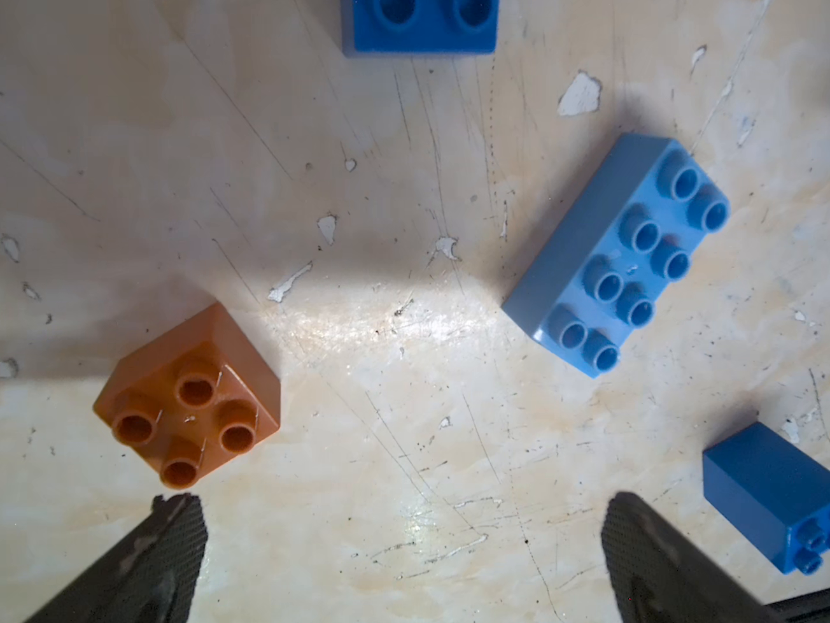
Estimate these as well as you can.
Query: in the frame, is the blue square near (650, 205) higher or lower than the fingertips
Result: higher
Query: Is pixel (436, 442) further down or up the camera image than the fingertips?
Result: up
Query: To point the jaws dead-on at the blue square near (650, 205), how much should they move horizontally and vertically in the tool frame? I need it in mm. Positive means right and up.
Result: (69, 52)
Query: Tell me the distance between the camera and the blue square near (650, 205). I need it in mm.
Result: 118
